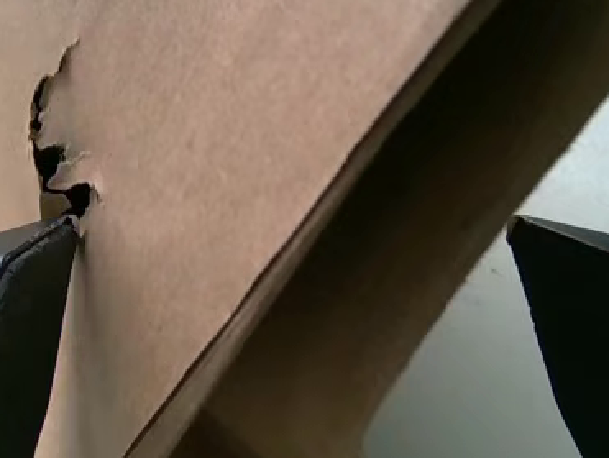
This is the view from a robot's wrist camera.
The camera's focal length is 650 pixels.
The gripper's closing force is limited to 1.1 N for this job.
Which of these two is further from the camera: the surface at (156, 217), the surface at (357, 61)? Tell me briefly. The surface at (156, 217) is the more distant one.
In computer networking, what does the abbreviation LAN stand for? Local area network
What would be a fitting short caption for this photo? Torn brown cardboard between gripper jaws
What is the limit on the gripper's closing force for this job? The closing force is limited to 1.1 N.
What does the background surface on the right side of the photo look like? It is a plain, pale grey surface.
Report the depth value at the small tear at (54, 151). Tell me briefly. The camera is 0.107 metres from the small tear at (54, 151).
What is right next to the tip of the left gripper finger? A ragged hole
